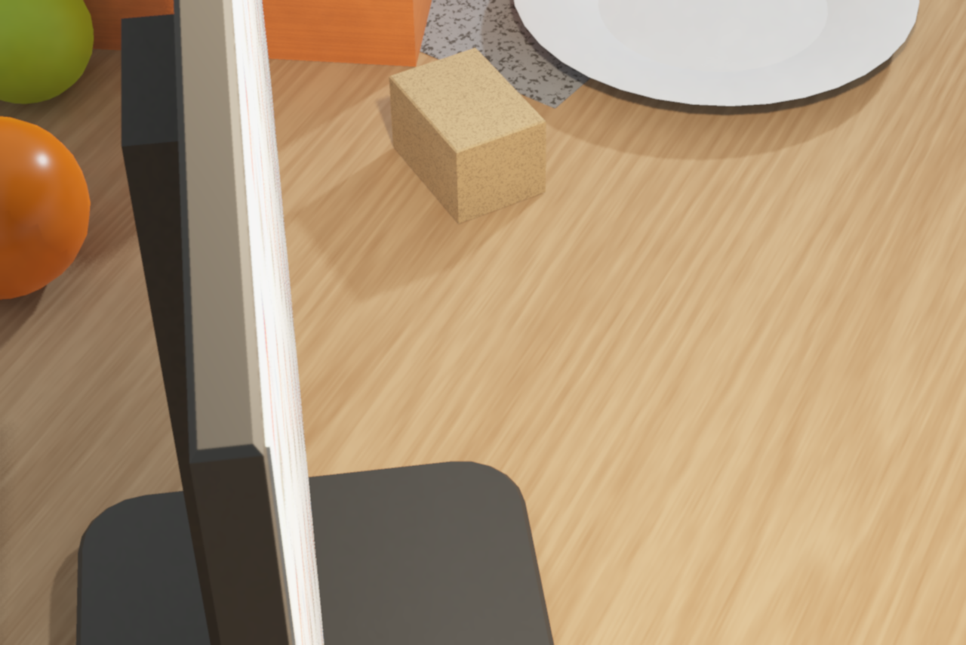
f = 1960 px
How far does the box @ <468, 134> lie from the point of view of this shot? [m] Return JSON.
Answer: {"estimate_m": 0.865}
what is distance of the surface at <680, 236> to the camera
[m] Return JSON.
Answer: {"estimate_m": 0.877}
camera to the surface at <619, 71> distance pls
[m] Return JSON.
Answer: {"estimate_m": 0.945}
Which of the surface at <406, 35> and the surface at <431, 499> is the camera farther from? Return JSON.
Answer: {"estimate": "surface at <406, 35>"}
